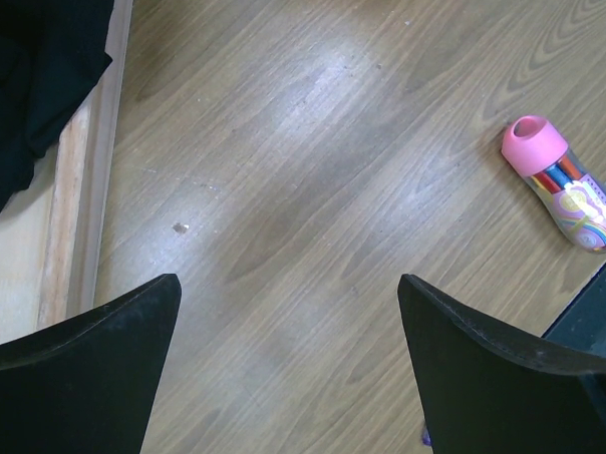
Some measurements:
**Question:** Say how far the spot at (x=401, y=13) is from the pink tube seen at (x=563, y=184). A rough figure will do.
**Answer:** 20 cm

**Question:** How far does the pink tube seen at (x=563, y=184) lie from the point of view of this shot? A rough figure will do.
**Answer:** 32 cm

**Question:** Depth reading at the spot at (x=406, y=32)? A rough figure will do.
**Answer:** 34 cm

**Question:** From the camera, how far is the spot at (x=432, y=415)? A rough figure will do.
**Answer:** 11 cm

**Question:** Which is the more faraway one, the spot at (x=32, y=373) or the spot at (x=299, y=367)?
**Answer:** the spot at (x=299, y=367)

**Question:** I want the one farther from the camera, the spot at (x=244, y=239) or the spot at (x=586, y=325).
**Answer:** the spot at (x=586, y=325)

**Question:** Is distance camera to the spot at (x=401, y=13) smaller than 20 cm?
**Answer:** nope

